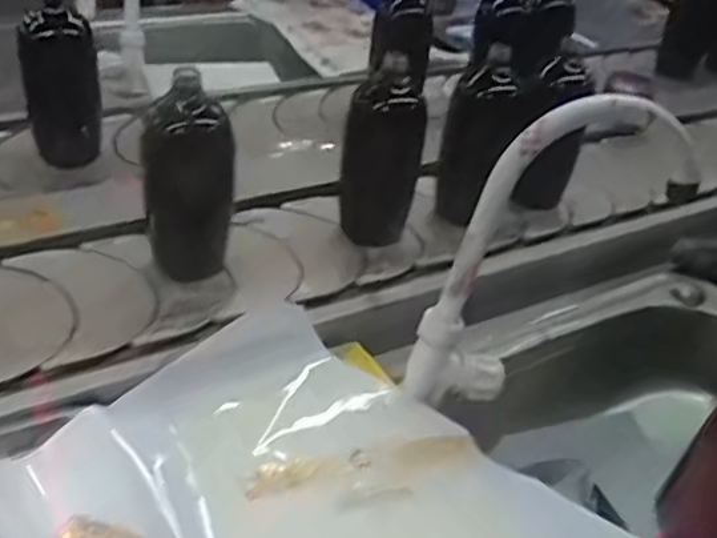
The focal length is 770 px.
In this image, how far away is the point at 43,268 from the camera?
2.447 feet

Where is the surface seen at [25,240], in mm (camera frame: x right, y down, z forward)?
(-334, -29, 773)

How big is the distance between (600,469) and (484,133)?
368mm

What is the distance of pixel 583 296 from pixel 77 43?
2.156 feet

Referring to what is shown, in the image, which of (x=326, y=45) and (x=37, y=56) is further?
(x=326, y=45)

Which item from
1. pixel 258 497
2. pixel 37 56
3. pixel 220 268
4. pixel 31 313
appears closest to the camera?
pixel 258 497

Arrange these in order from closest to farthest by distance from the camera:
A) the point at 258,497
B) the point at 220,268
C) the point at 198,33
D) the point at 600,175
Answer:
1. the point at 258,497
2. the point at 220,268
3. the point at 600,175
4. the point at 198,33

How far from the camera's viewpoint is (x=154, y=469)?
1.977 feet

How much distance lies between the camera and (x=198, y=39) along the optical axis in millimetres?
1402

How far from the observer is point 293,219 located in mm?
832

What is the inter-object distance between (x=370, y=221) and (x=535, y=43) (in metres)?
0.49

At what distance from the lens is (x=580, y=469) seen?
762 mm

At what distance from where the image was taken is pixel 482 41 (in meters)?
1.10

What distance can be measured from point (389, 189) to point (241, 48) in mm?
693

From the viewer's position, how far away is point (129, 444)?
0.61 meters

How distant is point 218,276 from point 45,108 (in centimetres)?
31.6

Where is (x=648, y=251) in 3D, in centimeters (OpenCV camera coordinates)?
(34.5, -2.1, 91.5)

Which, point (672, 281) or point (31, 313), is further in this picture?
point (672, 281)

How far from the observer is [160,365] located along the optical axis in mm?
650

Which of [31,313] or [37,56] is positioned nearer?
[31,313]

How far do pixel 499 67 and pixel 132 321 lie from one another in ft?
1.49

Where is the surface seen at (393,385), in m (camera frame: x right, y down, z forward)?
(0.031, 0.103, 0.679)

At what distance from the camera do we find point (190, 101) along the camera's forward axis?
26.64 inches
